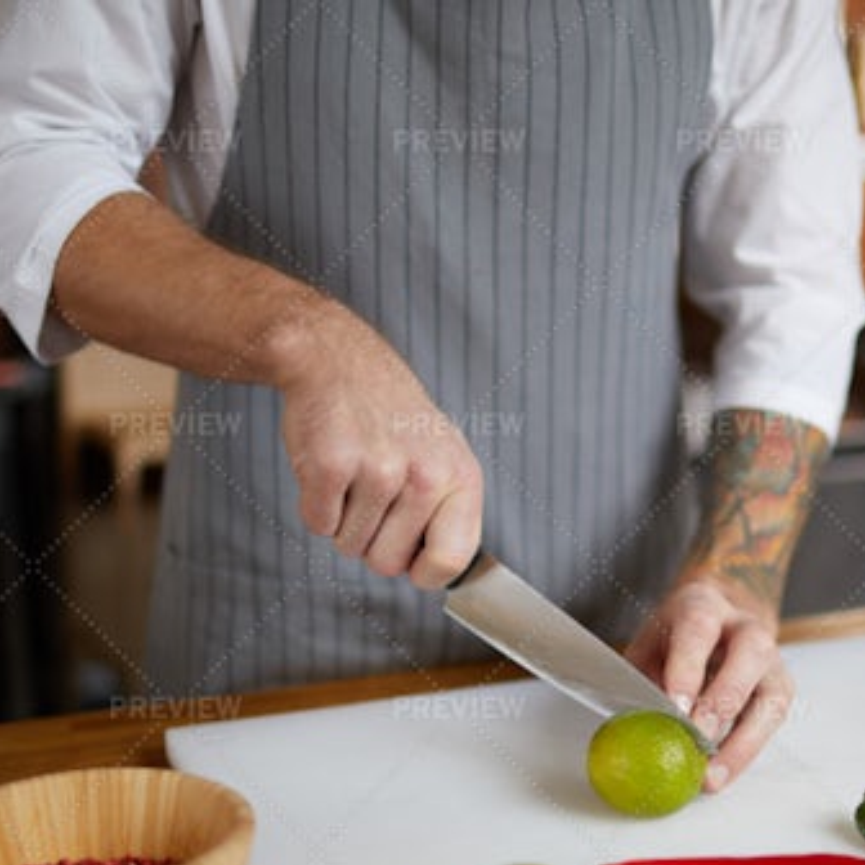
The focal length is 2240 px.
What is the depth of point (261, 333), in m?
1.11
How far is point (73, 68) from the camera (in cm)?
122.0
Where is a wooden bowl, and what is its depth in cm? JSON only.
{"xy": [99, 835], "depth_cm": 99.7}
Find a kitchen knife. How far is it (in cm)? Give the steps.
Position in the image: (552, 642)
Opposite edges: (454, 580), (709, 747)
Apparent span = sqrt((709 - 454)^2 + (747 - 580)^2) = 305 px
Physical span: about 16.0 cm
Depth = focal length * physical span / apparent span = 2240 * 16.0 / 305 = 117.5 cm
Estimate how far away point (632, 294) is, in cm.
140.3
